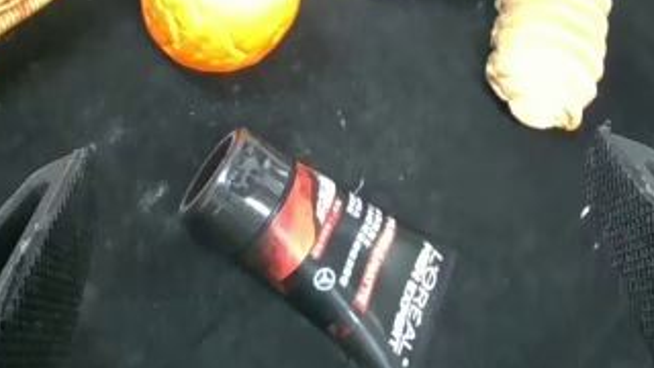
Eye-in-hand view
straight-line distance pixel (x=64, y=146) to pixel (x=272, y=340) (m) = 0.126
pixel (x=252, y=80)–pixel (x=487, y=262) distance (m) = 0.150
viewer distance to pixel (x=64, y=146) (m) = 0.287
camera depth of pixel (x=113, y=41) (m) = 0.315
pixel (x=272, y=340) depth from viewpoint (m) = 0.284
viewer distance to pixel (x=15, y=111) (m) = 0.286
